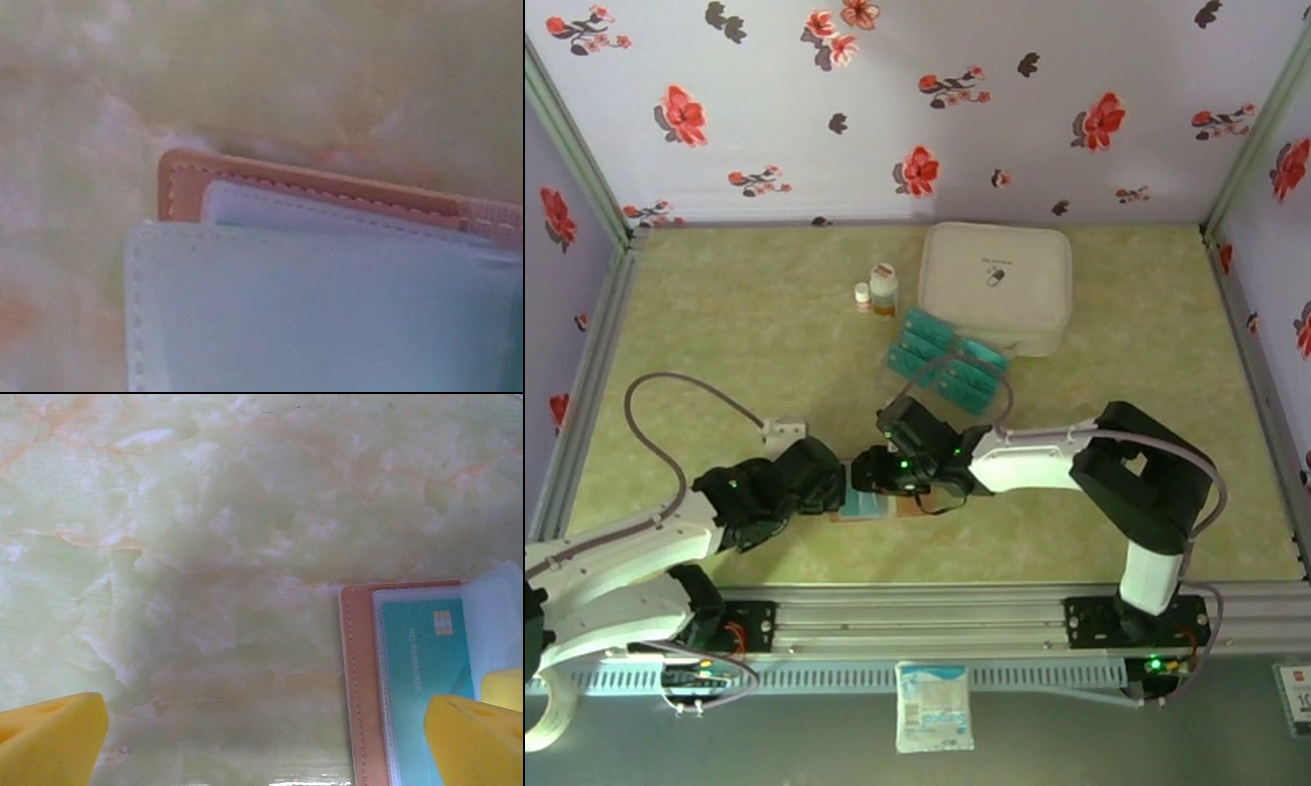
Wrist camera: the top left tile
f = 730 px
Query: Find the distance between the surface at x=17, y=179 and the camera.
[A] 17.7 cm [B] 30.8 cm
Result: A
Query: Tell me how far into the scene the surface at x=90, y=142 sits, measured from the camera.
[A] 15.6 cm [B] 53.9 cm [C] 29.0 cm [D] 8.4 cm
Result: A
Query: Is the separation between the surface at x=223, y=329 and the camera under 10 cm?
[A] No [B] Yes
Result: B
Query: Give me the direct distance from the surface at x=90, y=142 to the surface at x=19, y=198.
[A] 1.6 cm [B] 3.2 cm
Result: B
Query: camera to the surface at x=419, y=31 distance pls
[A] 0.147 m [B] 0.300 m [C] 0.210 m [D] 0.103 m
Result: D
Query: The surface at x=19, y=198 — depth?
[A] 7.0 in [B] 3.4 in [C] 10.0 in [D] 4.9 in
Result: A
